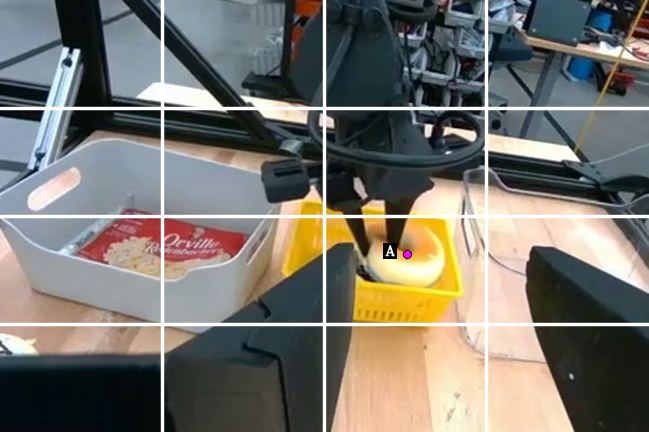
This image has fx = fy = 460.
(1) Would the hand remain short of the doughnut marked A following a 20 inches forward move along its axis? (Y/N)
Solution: N.
